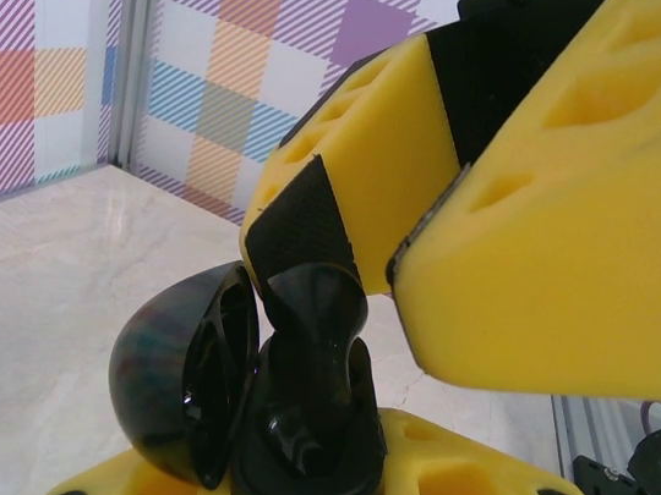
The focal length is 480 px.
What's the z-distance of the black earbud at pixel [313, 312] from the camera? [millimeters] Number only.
76

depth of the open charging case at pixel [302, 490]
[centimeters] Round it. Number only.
6

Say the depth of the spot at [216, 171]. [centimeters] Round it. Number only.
78

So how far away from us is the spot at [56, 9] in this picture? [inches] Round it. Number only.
23

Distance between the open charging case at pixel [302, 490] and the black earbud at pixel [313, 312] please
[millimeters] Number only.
26

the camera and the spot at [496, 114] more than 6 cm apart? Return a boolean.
true

